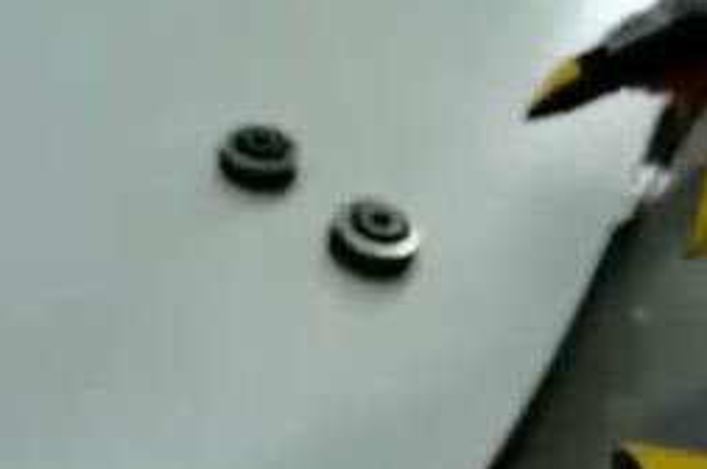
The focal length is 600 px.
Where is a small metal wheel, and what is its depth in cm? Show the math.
Position in the image: (370, 233)
Opposite edges: (337, 221), (412, 258)
Size in the image = √((412 - 337)² + (258 - 221)²) = 84 px
True size ≈ 3.9 cm
Distance = focal length × true size / size in the image = 600 × 3.9 / 84 = 27.9 cm
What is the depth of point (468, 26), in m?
0.60
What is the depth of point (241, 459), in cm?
19.3
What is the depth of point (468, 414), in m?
0.22
